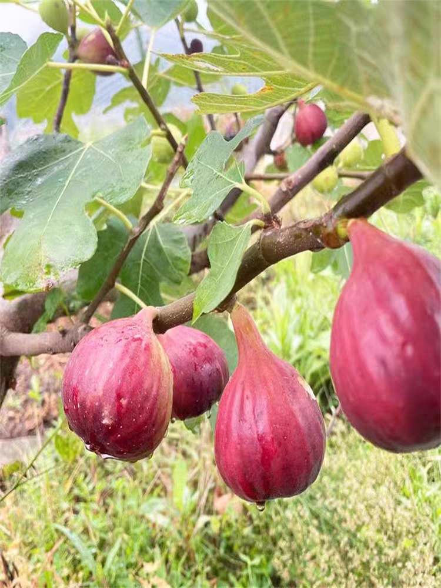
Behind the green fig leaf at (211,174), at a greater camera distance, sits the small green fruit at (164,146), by 22.3 cm.
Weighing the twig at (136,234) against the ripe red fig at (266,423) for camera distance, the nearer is the ripe red fig.
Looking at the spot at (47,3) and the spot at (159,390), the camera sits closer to the spot at (159,390).
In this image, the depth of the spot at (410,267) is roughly 32.5 cm.
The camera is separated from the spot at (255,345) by 42.5 cm.
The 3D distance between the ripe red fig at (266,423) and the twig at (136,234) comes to 19.6 cm.
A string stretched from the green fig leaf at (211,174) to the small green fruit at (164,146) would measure 23.2 cm.
